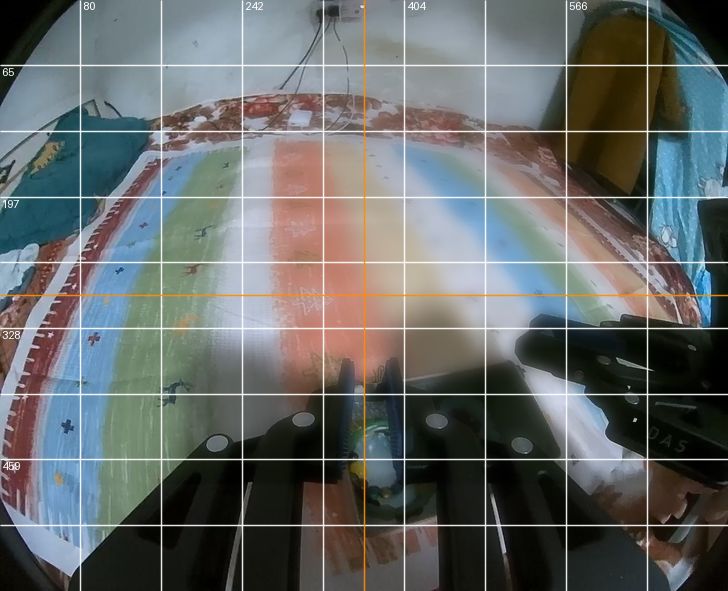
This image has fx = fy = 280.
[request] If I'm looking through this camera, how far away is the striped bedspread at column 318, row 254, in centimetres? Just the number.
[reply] 34.4
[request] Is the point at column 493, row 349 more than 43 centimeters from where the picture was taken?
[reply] no
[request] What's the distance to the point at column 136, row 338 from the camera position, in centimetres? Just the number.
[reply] 21.5
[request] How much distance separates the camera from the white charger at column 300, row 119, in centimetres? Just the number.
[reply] 73.8
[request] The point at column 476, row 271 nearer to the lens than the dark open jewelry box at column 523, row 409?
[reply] no
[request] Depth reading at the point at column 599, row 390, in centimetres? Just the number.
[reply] 8.1
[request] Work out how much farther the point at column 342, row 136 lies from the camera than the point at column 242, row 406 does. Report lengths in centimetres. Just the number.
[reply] 49.2
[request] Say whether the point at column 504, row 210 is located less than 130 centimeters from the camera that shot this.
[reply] yes
